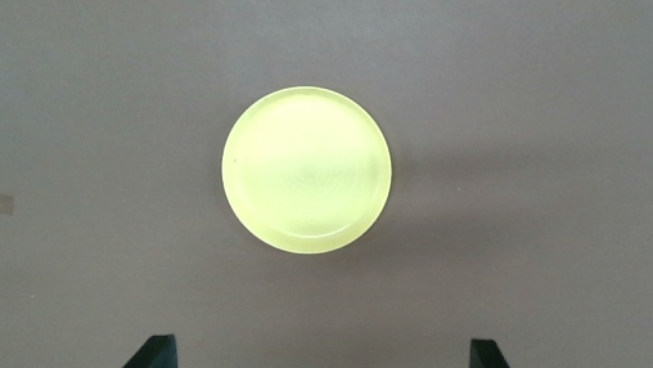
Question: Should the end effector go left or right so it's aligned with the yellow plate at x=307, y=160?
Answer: Left

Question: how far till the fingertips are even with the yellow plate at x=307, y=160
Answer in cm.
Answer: 39.7 centimetres

